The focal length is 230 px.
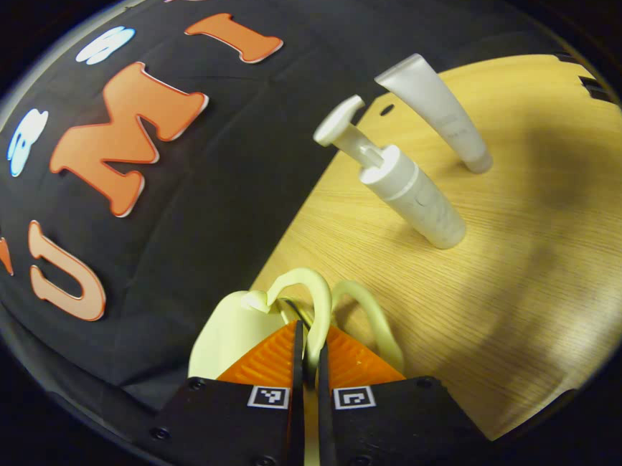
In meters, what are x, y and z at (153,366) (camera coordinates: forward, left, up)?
(0.548, 0.568, -0.555)

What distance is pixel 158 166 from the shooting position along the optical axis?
0.46m

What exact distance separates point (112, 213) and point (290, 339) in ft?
1.93

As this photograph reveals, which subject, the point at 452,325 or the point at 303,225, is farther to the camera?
the point at 303,225

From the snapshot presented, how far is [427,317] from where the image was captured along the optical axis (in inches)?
7.82

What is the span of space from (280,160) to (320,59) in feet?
1.20

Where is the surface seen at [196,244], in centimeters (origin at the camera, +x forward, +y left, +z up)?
(55.9, 30.4, -3.7)

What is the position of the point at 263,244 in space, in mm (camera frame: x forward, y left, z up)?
(650, 136, -39)

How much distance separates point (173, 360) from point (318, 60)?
3.884 feet

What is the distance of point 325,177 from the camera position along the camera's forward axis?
25.09 inches

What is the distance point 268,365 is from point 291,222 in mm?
585

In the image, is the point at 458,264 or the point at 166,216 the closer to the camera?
the point at 458,264

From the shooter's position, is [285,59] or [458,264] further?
[285,59]

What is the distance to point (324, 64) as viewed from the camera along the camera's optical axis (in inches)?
19.00

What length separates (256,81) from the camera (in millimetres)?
499

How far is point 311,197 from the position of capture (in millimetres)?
642

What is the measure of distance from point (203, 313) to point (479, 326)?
0.69 m

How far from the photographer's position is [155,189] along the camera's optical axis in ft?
1.54

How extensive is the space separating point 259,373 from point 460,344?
7.00 inches

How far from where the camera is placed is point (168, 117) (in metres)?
0.42

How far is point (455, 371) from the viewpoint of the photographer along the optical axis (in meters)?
0.14
